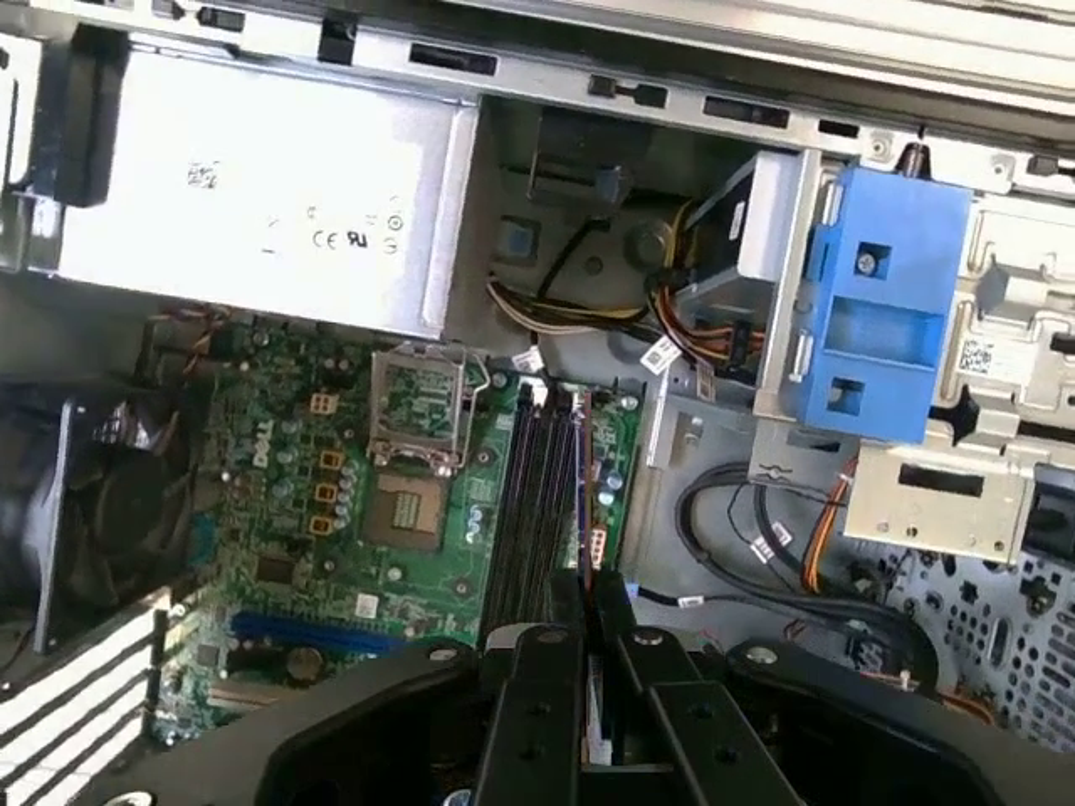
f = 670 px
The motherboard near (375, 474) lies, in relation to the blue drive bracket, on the left side of it in the image.
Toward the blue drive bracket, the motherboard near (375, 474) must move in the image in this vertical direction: up.
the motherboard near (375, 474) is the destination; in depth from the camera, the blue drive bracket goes farther
